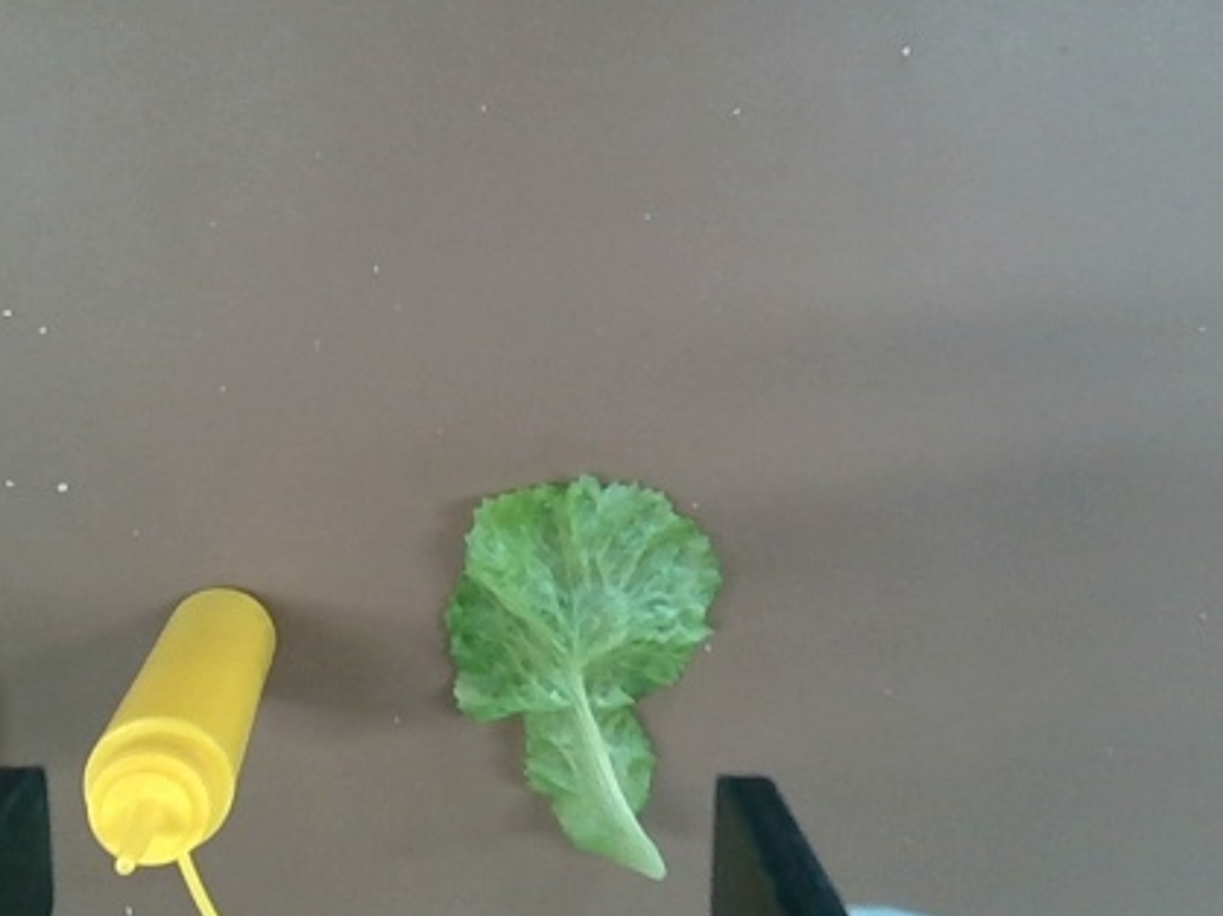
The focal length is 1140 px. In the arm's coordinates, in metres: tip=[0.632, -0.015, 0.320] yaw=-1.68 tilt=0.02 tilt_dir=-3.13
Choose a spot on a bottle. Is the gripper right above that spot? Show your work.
Bottle: at (171, 750)
Where the gripper would land: (432, 427)
Error right in the image ≈ -0.081 m
Error up in the image ≈ -0.077 m
Image right, in the arm's axes = (cos(yaw), sin(yaw)) = (cos(-1.68), sin(-1.68)) = (-0.109, -0.994)
Image up, in the arm's axes = (-sin(yaw), cos(yaw)) = (0.994, -0.109)
Move = error right × image right + error up × image up = -0.081 × (-0.109, -0.994) + (-0.077) × (0.994, -0.109) = (-0.068, 0.089) m
Target = tip + move = (0.632, -0.015) + (-0.068, 0.089) = (0.564, 0.074) m
Length of the move = √((-0.068)² + 0.089²) = 0.112 m
Lined up (within 0.02 m)? 0.112 ≥ 0.02, so no
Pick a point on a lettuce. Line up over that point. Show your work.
Lettuce: at (586, 589)
Where the gripper would land: (432, 427)
Error right in the image ≈ 0.064 m
Error up in the image ≈ -0.068 m
Image right, in the arm's axes = (cos(yaw), sin(yaw)) = (cos(-1.68), sin(-1.68)) = (-0.109, -0.994)
Image up, in the arm's axes = (-sin(yaw), cos(yaw)) = (0.994, -0.109)
Move = error right × image right + error up × image up = 0.064 × (-0.109, -0.994) + (-0.068) × (0.994, -0.109) = (-0.075, -0.056) m
Target = tip + move = (0.632, -0.015) + (-0.075, -0.056) = (0.557, -0.071) m
Length of the move = √((-0.075)² + (-0.056)²) = 0.094 m
Lined up already (within 0.02 m)? 0.094 ≥ 0.02, so no
